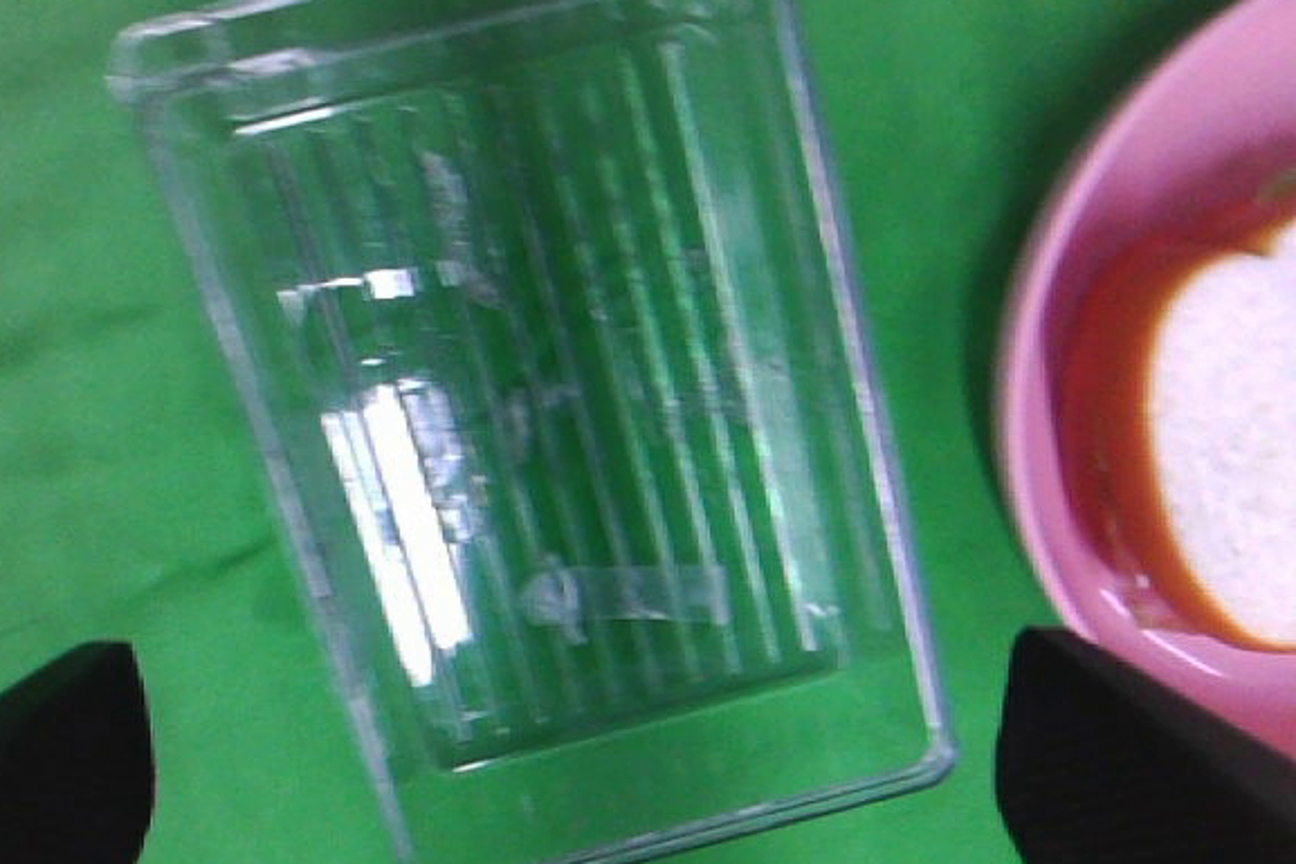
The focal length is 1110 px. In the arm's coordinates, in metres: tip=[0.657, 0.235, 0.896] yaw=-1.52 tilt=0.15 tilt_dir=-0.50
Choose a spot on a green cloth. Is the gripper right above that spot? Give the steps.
Green cloth: pixel (61, 476)
Spot straight below the gripper: (509, 395)
Gap right in the image ≈ -0.111 m
Gap up in the image ≈ -0.021 m
Image right, in the arm's axes = (cos(yaw), sin(yaw)) = (cos(-1.52), sin(-1.52)) = (0.051, -0.999)
Image up, in the arm's axes = (-sin(yaw), cos(yaw)) = (0.999, 0.051)
Move = gap right × image right + gap up × image up = -0.111 × (0.051, -0.999) + (-0.021) × (0.999, 0.051) = (-0.027, 0.110) m
Target = tip + move = (0.657, 0.235) + (-0.027, 0.110) = (0.630, 0.345) m
Length of the move = √((-0.027)² + 0.110²) = 0.113 m
Lined up (within 0.02 m)? 0.113 ≥ 0.02, so no
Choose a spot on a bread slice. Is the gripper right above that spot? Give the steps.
Bread slice: pixel (1178, 409)
Spot straight below the gripper: (509, 395)
Gap right in the image ≈ 0.145 m
Gap up in the image ≈ 0.007 m
Image right, in the arm's axes = (cos(yaw), sin(yaw)) = (cos(-1.52), sin(-1.52)) = (0.051, -0.999)
Image up, in the arm's axes = (-sin(yaw), cos(yaw)) = (0.999, 0.051)
Move = gap right × image right + gap up × image up = 0.145 × (0.051, -0.999) + 0.007 × (0.999, 0.051) = (0.014, -0.144) m
Target = tip + move = (0.657, 0.235) + (0.014, -0.144) = (0.671, 0.091) m
Length of the move = √(0.014² + (-0.144)²) = 0.145 m
Lined up (within 0.02 m)? 0.145 ≥ 0.02, so no
